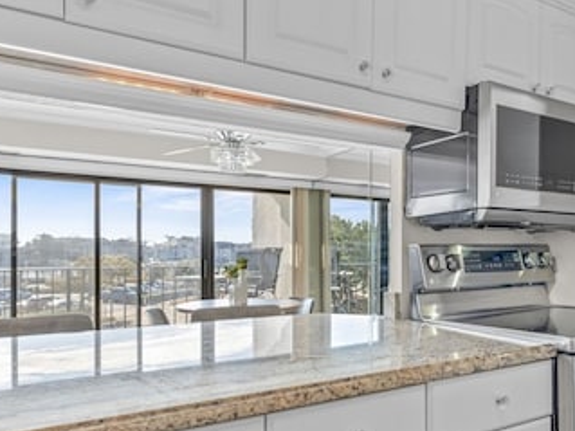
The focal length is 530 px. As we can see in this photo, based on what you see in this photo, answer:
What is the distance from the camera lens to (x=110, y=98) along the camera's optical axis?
4.72 ft

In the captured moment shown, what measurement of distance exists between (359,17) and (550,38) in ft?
3.04

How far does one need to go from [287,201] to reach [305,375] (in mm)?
5919

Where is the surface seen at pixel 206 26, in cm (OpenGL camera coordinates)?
(-19, 46, -138)

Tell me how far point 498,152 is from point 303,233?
5222mm

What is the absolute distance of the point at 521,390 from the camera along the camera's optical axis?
1349 mm

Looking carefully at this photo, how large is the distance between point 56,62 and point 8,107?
386 cm

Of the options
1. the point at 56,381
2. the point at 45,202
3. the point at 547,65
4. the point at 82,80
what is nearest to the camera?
the point at 56,381

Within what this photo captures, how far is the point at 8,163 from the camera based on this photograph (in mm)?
5696

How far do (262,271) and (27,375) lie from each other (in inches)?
227

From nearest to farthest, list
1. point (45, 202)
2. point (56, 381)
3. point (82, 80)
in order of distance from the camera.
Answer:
point (56, 381), point (82, 80), point (45, 202)

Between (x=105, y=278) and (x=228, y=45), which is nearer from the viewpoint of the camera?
(x=228, y=45)

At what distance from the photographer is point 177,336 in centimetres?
168

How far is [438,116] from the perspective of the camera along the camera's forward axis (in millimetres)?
1765

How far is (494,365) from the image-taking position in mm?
1287

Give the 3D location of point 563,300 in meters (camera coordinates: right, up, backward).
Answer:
(1.25, -0.38, -2.27)

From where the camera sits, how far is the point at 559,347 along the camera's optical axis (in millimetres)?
1411

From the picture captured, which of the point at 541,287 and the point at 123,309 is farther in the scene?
the point at 123,309

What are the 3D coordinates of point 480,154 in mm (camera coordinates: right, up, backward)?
(652, 204, -1749)

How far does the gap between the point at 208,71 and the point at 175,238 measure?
5.19m

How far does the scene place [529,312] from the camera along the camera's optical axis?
6.81 feet

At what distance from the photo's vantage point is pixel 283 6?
148 cm

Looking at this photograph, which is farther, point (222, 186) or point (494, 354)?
point (222, 186)
